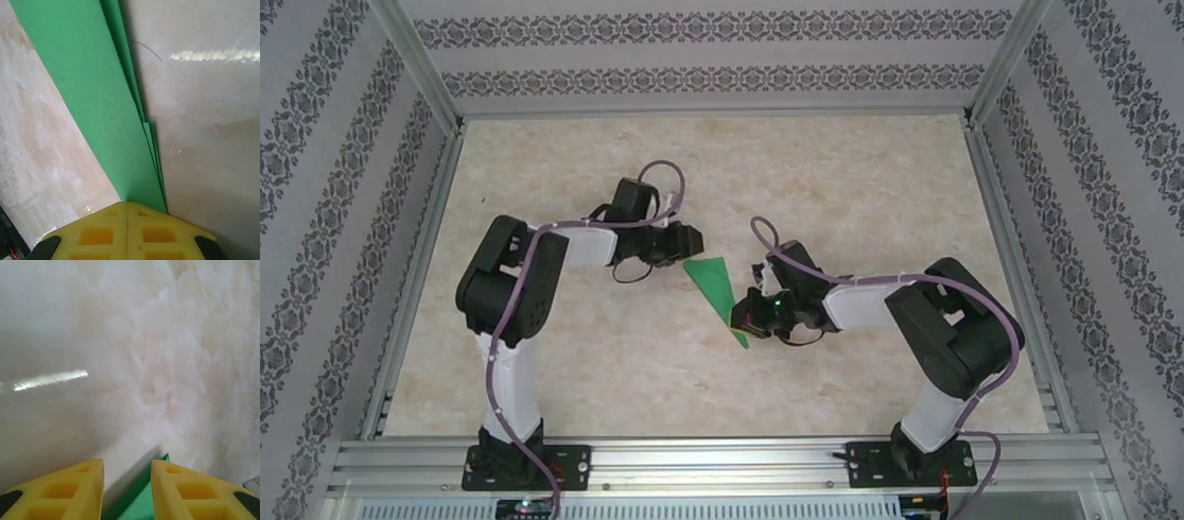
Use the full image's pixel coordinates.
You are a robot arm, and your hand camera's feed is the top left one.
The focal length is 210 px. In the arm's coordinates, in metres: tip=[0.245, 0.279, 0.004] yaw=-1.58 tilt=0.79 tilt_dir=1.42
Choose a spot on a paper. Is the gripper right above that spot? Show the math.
Paper: pixel (90, 97)
Going straight down, the gripper lands at: (130, 212)
Error right in the image ≈ -0.014 m
Error up in the image ≈ 0.050 m
Image right, in the arm's axes = (cos(yaw), sin(yaw)) = (cos(-1.58), sin(-1.58)) = (-0.009, -1.000)
Image up, in the arm's axes = (-sin(yaw), cos(yaw)) = (1.000, -0.009)
Move = error right * image right + error up * image up = -0.014 * (-0.009, -1.000) + 0.050 * (1.000, -0.009) = (0.050, 0.014) m
Target = tip + move = (0.245, 0.279) + (0.050, 0.014) = (0.295, 0.293) m
Length of the move = sqrt(0.050^2 + 0.014^2) = 0.052 m
Lined up (within 0.02 m)? 0.052 >= 0.02, so no
